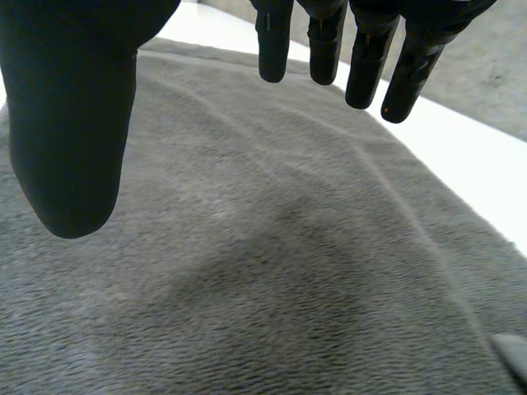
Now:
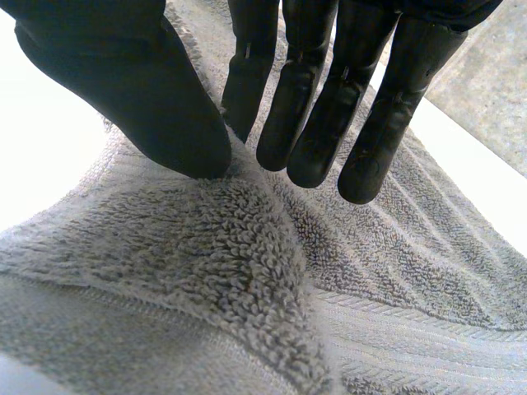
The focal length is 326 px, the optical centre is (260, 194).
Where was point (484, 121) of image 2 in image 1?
[439, 84]
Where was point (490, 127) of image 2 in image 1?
[446, 89]
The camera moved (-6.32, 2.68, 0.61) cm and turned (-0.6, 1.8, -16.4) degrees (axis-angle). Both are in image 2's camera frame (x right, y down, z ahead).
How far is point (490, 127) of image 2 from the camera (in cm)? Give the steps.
Match in image 1: (446, 89)
Lens distortion: small
Without the rotation = (446, 89) rotated by (0.6, -1.8, 16.4) degrees = (455, 142)
Parallax in x = 455 - 490 = -35 px
Pixels from centre = 455 - 260 = 195 px
Depth = (focal length × move right - pixels from centre × move ahead) / parallax = (326 × (-6.32) - 195 × 0.61) / (-35) = (-2060.32 - 118.95) / (-35) = -2179.27 / (-35) = 62.3 cm
